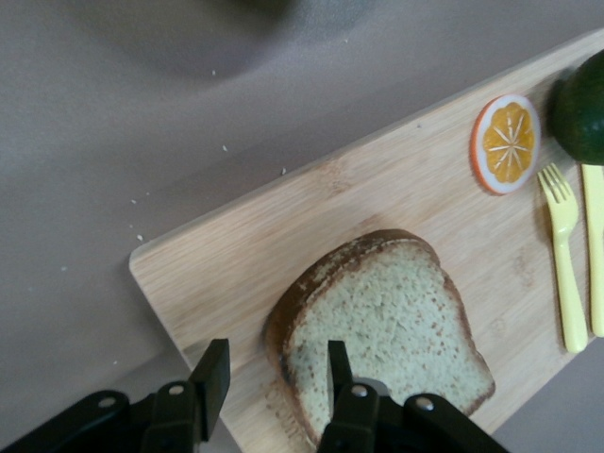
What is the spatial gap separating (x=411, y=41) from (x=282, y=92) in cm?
8.2

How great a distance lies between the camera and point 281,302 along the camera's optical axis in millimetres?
176

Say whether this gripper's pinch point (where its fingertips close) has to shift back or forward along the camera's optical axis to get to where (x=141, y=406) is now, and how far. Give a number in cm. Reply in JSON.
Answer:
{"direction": "back", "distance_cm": 4.9}

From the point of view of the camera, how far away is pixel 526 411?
303 millimetres

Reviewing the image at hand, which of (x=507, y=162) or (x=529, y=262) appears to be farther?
(x=529, y=262)

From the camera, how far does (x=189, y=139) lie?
162 millimetres

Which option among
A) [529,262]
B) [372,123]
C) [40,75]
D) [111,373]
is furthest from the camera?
[529,262]

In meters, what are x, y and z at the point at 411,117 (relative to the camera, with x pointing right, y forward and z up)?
(0.059, 0.201, 0.061)

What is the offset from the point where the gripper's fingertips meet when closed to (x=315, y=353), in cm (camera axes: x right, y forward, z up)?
(1.6, 0.8, 0.1)

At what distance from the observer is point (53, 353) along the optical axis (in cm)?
15.4

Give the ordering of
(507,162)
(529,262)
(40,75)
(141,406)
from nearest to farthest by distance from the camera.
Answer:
(141,406) → (40,75) → (507,162) → (529,262)

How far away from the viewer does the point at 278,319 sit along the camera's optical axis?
17.2 cm

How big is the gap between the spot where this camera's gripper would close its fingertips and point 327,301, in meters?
0.034

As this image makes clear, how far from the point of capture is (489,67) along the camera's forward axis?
0.737ft

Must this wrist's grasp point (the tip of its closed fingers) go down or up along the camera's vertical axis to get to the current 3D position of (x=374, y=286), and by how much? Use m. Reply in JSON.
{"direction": "up", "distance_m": 0.031}

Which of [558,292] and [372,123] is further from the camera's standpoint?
[558,292]

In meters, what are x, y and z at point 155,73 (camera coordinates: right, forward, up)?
(-0.062, 0.152, 0.065)

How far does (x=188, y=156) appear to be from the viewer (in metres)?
0.163

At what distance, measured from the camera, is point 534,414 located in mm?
309

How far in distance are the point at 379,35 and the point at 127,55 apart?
0.406ft

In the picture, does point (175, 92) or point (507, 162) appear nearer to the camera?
point (175, 92)

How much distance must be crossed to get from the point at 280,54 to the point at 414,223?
0.369 ft

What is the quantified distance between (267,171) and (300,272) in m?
0.052

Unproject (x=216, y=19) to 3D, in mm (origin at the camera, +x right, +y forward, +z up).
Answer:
(-38, 157, 91)

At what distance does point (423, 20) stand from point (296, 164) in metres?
0.110

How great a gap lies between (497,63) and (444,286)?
145mm

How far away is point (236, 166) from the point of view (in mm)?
172
